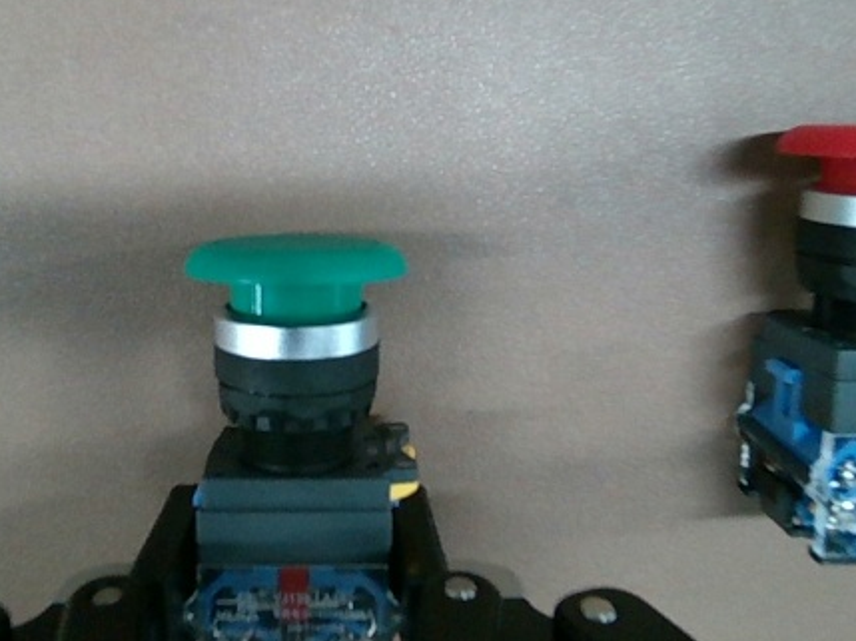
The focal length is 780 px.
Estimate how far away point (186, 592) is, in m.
0.135
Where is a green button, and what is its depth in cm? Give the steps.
Pixel: (290, 280)
Edges: (194, 279), (394, 279)
Size in pixels = 394 - 194 = 200 px
Real size ≈ 3.3 cm
Depth = focal length × real size / size in pixels = 780 × 3.3 / 200 = 12.9 cm
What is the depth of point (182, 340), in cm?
15.8
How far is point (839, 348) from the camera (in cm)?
13.2
